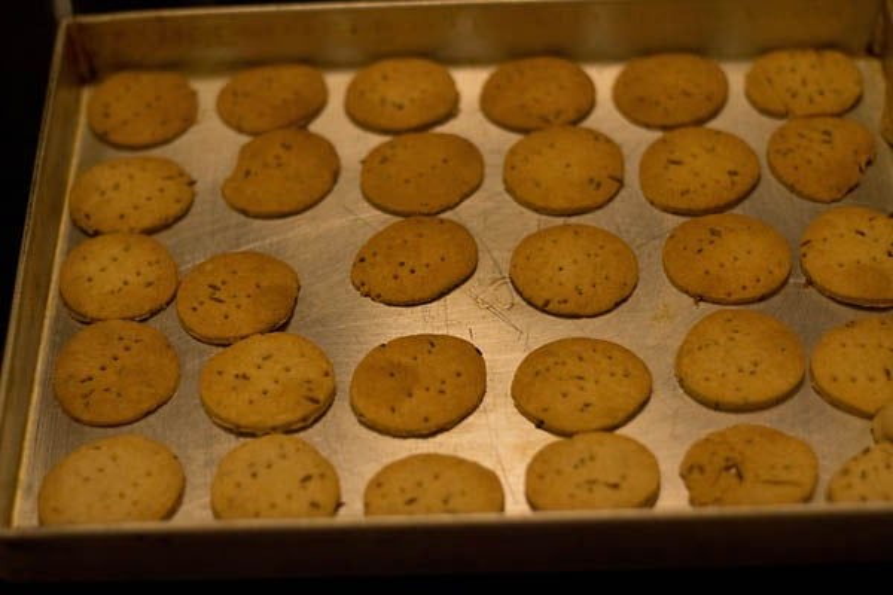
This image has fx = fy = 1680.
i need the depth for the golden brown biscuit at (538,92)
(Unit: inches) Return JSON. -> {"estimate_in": 28.2}
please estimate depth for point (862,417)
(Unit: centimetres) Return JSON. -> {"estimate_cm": 61.6}
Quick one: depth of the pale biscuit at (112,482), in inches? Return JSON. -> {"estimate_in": 23.7}
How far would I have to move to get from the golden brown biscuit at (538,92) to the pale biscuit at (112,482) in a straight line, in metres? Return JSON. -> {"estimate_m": 0.248}
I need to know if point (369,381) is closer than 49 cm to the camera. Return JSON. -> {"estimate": false}
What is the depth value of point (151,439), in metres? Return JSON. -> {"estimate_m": 0.621}
